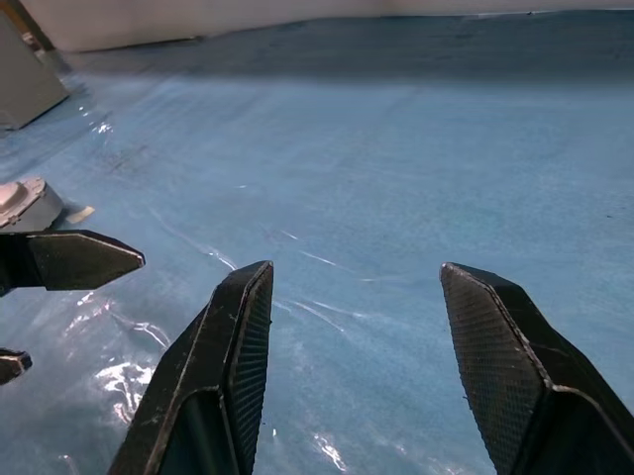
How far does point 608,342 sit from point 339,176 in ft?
0.674

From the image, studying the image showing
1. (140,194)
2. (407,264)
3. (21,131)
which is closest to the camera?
(407,264)

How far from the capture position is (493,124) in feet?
0.995

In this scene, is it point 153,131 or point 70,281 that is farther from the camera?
point 153,131

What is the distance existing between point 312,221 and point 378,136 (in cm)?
11.1

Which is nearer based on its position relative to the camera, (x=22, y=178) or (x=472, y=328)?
(x=472, y=328)

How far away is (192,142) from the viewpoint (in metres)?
0.450

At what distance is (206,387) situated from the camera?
0.199 ft

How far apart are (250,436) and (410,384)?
123 mm

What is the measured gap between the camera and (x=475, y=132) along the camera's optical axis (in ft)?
0.993

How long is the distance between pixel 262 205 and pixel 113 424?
0.180 m

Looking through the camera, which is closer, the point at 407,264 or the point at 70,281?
the point at 70,281

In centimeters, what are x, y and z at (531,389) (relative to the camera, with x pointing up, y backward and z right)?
(-2.4, -6.3, 3.5)

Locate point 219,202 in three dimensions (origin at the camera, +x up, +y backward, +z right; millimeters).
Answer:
(33, -343, -83)

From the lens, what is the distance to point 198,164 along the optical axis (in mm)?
407

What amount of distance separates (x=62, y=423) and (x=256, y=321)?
0.216 metres

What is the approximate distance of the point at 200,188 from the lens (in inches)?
14.62

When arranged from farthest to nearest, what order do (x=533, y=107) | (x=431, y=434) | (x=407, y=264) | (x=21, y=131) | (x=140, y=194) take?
(x=21, y=131), (x=140, y=194), (x=533, y=107), (x=407, y=264), (x=431, y=434)

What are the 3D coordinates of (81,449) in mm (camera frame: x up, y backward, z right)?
(-113, -208, -125)

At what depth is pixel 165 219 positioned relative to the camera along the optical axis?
0.350 metres

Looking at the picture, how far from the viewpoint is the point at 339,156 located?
0.336 metres

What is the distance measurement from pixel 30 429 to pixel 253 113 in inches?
14.20

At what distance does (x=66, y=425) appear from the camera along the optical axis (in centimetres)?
22.2
